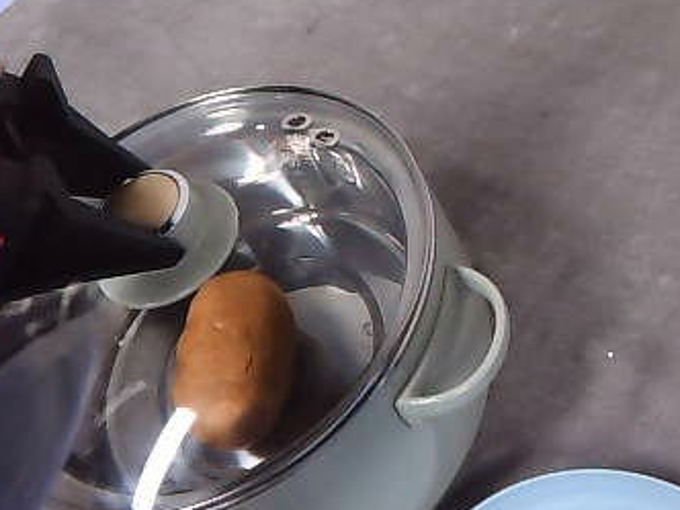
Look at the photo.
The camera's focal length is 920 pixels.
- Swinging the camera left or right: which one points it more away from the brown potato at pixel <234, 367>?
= right
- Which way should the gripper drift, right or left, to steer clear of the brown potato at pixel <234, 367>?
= right
